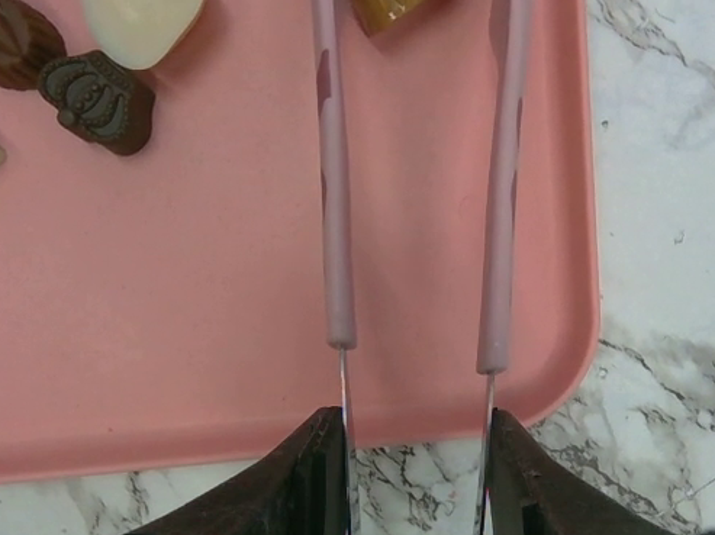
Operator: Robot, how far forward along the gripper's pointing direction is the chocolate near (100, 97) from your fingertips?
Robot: That'd be 2.9 in.
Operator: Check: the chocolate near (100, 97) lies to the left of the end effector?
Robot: Yes.
